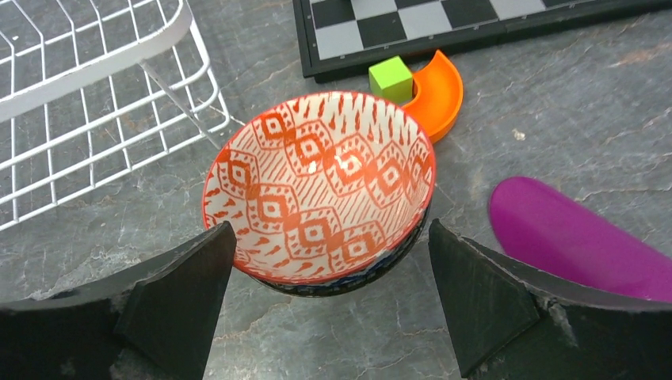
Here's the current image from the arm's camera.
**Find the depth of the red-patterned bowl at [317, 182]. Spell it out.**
two hundred twenty millimetres

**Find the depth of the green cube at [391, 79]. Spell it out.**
two hundred forty-nine millimetres

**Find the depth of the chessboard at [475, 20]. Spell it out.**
two hundred sixty-six millimetres

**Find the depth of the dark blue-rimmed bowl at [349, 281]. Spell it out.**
one hundred forty-two millimetres

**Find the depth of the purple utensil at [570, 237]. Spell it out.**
one hundred eighty-three millimetres

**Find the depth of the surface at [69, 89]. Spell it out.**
one hundred sixty-eight millimetres

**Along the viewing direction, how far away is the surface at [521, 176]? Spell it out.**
two hundred twenty-eight millimetres

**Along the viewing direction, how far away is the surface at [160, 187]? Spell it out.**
two hundred sixty-eight millimetres

